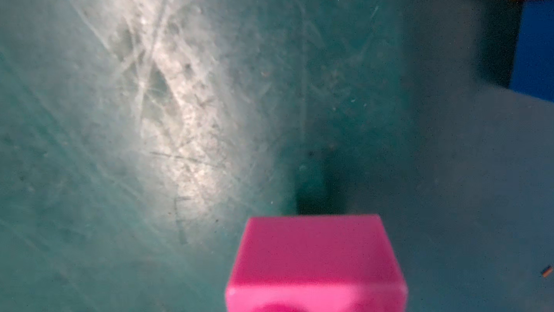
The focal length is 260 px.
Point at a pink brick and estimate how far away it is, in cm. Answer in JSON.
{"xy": [317, 286], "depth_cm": 5.9}
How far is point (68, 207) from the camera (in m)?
0.093
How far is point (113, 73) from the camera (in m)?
0.078
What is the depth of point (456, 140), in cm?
9.3
